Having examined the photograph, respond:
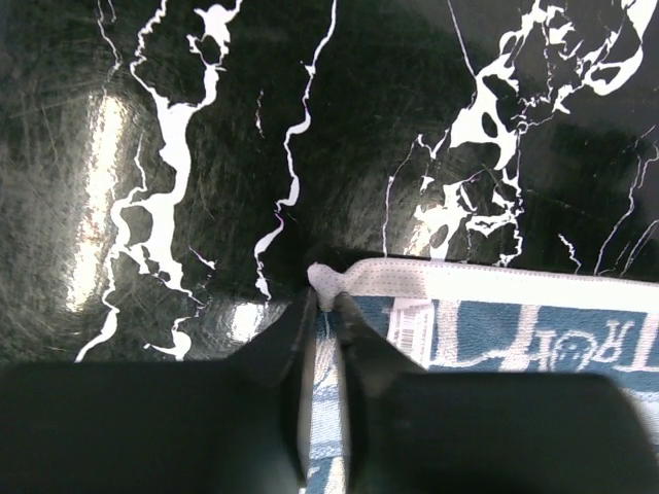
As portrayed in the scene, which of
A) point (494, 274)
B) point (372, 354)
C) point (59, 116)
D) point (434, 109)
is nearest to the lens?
point (372, 354)

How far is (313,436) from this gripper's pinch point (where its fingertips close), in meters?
0.067

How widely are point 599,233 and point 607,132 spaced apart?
0.140 feet

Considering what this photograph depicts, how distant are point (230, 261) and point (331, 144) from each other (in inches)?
2.10

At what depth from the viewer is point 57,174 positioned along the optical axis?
0.391 feet

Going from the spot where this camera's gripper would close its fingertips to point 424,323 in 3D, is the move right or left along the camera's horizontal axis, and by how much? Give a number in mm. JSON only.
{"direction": "right", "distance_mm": 40}

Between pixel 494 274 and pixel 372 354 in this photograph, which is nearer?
pixel 372 354

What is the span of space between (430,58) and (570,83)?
5.4 centimetres

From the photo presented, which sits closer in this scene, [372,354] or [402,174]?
[372,354]

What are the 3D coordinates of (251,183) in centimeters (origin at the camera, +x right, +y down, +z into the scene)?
(-2.6, -2.2, 13.1)

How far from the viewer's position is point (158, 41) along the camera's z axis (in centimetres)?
11.1

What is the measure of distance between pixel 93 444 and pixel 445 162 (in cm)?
13.4

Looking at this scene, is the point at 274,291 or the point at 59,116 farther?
the point at 274,291

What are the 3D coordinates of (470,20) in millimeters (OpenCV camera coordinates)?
(43, -72, 124)

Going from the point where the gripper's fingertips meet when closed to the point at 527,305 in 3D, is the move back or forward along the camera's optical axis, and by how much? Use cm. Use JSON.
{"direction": "forward", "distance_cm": 2.3}

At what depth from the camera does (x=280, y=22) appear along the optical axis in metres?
0.115

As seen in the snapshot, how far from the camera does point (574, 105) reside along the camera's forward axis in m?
0.142

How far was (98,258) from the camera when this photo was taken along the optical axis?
131 millimetres

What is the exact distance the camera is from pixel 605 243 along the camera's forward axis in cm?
17.0

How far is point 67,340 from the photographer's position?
14.1cm

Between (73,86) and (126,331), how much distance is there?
0.082 metres

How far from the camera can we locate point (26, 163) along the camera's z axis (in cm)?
11.6

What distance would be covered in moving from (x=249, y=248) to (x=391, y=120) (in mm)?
65

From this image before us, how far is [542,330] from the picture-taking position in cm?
17.9

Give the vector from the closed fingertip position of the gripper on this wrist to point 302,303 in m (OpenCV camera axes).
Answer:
(-0.007, -0.003, -0.022)

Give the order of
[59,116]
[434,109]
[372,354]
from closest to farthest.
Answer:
[372,354] → [59,116] → [434,109]

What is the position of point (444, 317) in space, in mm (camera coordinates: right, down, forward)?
(47, 28, 166)
